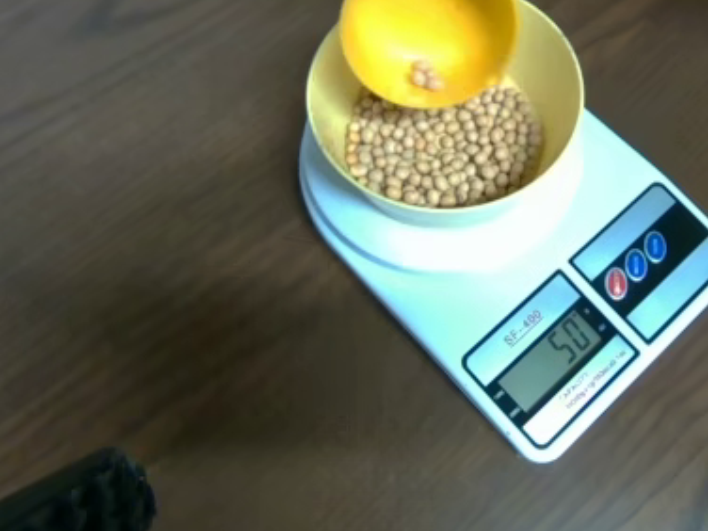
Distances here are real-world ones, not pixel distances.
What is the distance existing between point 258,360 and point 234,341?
0.016m

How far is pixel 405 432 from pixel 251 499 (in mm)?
76

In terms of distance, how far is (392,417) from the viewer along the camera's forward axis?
29.1 cm

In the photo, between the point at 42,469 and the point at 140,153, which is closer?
the point at 42,469

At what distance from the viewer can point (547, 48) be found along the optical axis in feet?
0.896

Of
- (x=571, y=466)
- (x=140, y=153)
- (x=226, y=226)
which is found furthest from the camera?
(x=140, y=153)

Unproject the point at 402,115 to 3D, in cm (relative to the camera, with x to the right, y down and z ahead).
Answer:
(2.4, -7.3, 29.7)

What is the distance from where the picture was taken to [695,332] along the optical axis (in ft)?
0.937

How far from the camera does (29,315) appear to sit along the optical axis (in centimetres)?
33.7

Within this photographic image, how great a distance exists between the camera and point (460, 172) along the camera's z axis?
0.279 metres

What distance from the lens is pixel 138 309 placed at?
0.330m

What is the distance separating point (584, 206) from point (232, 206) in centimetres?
18.8

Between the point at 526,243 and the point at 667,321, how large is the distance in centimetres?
7.8

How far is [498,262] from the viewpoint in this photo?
283mm

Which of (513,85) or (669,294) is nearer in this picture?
(669,294)

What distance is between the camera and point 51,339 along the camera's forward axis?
0.330 meters

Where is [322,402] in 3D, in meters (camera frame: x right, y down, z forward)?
(-0.014, 0.066, 0.299)

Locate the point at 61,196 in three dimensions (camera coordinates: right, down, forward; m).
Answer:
(-0.160, -0.038, 0.363)

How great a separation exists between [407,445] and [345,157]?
0.137 meters

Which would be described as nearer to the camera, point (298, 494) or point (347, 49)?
point (347, 49)

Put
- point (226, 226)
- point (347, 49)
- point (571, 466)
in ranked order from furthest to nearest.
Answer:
point (226, 226), point (571, 466), point (347, 49)

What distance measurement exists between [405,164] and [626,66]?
171 millimetres

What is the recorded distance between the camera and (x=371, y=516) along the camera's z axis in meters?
0.276
